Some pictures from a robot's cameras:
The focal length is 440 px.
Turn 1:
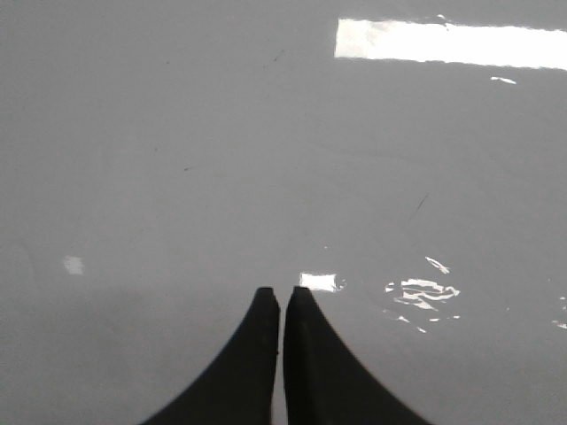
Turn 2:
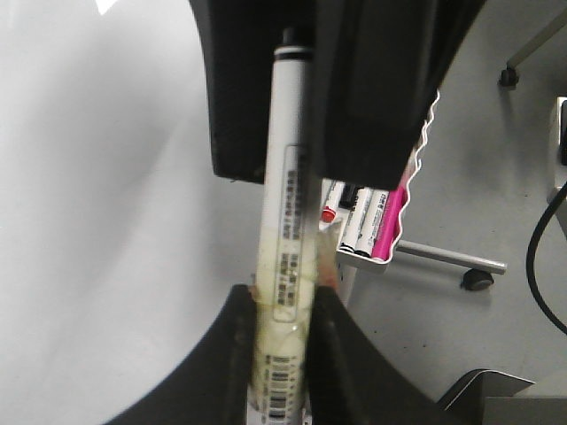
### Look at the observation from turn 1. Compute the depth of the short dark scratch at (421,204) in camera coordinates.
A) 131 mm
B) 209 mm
B

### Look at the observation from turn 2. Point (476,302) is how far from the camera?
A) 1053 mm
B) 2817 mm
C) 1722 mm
A

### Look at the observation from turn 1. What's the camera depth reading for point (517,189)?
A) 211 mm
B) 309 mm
A

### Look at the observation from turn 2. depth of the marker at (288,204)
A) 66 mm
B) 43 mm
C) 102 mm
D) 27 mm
C

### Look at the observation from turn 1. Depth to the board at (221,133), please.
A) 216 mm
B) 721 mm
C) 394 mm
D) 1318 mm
A

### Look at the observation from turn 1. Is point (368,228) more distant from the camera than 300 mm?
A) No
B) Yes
A

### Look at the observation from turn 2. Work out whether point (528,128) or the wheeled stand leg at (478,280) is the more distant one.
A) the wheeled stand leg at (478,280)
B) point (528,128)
B

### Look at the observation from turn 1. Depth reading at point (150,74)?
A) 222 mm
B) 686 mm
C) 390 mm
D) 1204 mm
A

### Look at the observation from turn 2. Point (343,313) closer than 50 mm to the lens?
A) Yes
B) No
B

